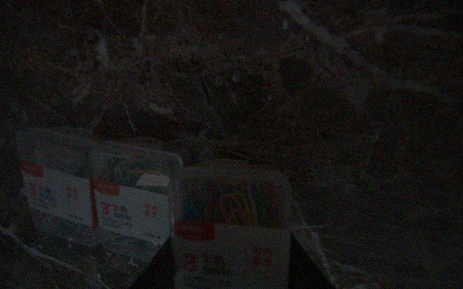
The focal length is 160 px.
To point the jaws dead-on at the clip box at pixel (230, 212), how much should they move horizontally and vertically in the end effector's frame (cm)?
Left by 0.1 cm, up by 3.7 cm.
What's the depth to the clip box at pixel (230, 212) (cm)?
~6.4 cm.
